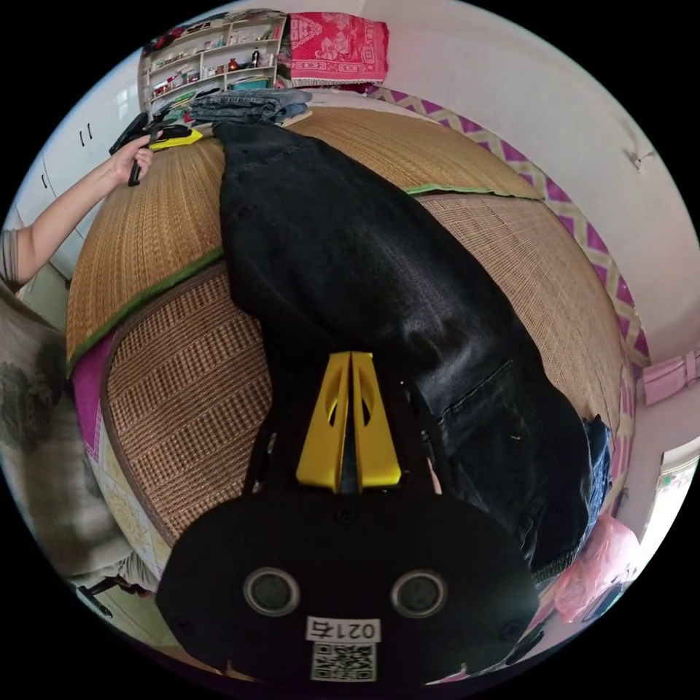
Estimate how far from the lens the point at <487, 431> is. 21.5cm.
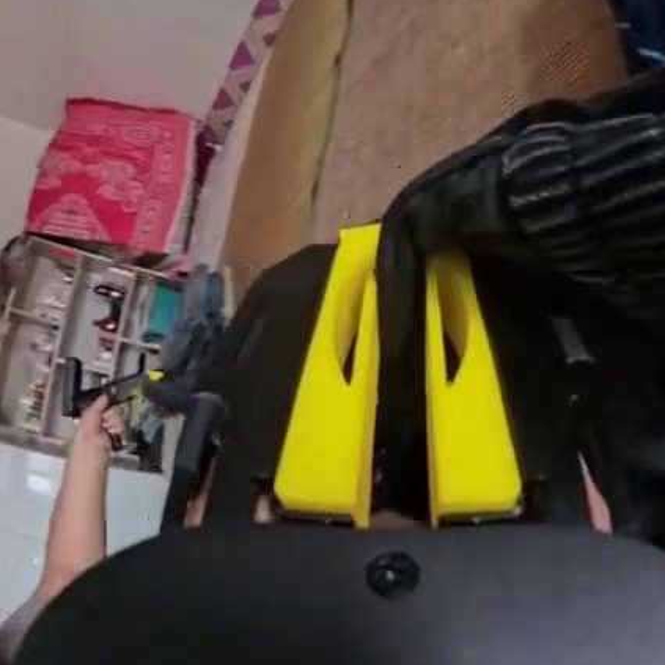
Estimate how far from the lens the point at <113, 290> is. 311.0cm.
